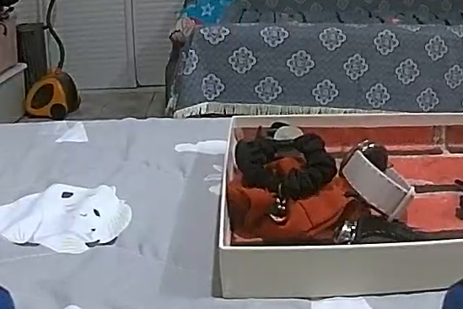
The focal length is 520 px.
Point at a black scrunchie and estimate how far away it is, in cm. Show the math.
Pixel: (255, 154)
Opposite edges: (238, 170), (336, 165)
Apparent size = sqrt((336 - 238)^2 + (170 - 165)^2) = 98 px
True size ≈ 6.5 cm
Distance from the camera = focal length * true size / apparent size = 520 * 6.5 / 98 = 34.5 cm
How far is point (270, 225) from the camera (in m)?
0.328
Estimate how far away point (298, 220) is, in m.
0.324
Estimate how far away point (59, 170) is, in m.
0.447
